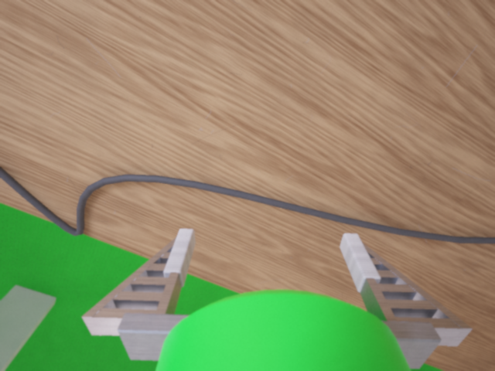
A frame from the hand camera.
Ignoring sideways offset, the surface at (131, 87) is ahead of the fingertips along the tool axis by 4.0 inches.
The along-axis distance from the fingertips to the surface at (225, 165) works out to 3.9 inches.
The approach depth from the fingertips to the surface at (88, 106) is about 4.0 inches.
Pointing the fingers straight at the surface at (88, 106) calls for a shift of 5.3 inches to the left and 1.5 inches up.
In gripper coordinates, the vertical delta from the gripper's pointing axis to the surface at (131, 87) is 2.1 inches up.
